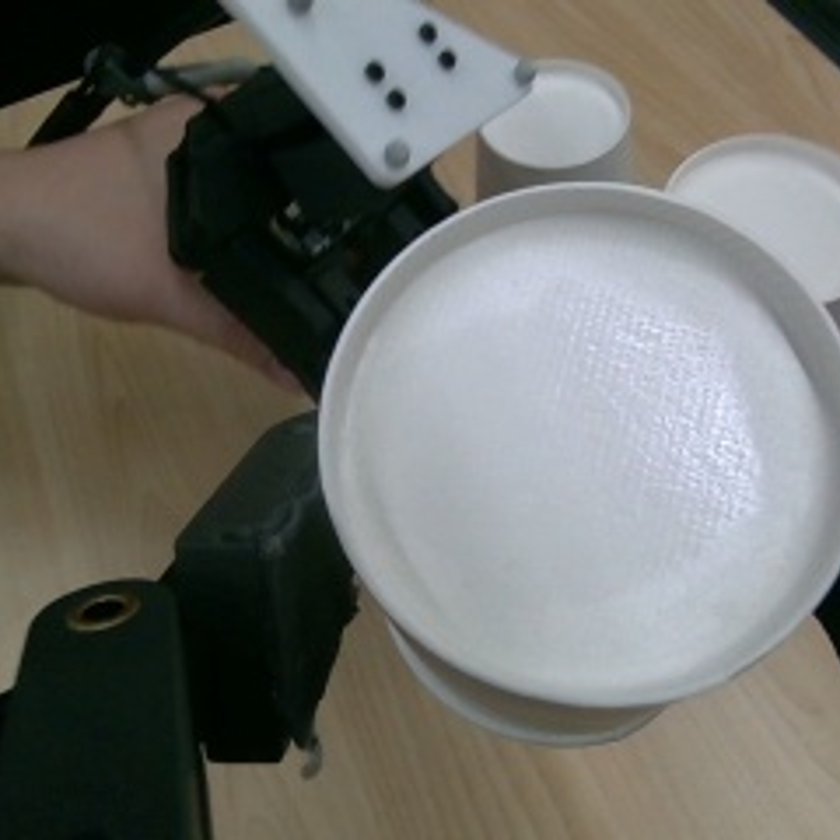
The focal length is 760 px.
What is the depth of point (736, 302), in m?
0.087
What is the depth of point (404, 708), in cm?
32.2
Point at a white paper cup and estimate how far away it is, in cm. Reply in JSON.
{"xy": [593, 432], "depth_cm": 8.2}
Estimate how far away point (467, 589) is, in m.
0.077
